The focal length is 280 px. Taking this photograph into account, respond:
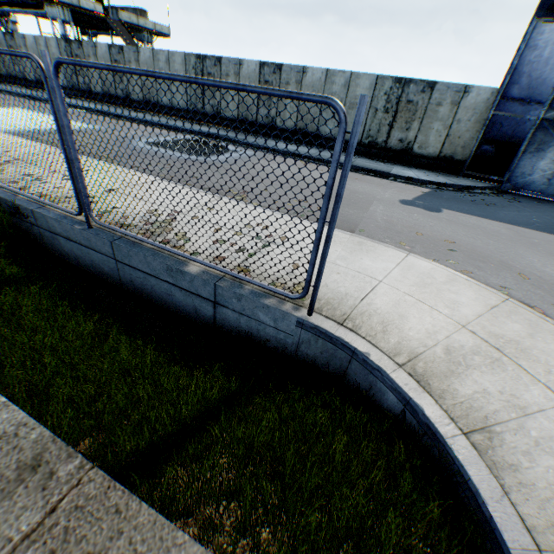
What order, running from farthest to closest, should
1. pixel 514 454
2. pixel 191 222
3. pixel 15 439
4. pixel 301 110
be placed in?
pixel 301 110 > pixel 191 222 > pixel 514 454 > pixel 15 439

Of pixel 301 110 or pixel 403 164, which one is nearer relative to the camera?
pixel 403 164

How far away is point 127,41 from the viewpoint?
27625mm

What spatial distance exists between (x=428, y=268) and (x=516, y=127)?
11.5 m

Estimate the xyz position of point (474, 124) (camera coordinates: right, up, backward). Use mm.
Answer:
(8546, 6602, -11969)

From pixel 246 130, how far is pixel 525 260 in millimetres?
15029

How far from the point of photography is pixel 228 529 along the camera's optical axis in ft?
6.37

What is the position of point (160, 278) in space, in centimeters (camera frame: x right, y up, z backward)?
(-171, -2, -406)

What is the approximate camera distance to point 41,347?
3.19 meters

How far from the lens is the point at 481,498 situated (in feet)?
6.33

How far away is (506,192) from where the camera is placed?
12.2 meters

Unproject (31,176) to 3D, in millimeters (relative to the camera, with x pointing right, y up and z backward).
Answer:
(-5156, 2119, -5820)

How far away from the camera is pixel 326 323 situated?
324 cm

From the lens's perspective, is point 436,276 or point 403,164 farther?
point 403,164

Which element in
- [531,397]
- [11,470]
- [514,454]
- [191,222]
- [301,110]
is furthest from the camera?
[301,110]

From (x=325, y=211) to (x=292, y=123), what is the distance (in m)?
14.7

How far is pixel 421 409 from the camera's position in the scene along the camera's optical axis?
8.03ft

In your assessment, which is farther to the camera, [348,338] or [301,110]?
[301,110]

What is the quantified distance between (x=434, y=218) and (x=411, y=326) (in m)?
5.66

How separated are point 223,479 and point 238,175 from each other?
8390mm

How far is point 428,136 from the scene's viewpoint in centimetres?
1285

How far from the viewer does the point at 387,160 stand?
13.9 meters

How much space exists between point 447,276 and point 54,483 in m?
5.24
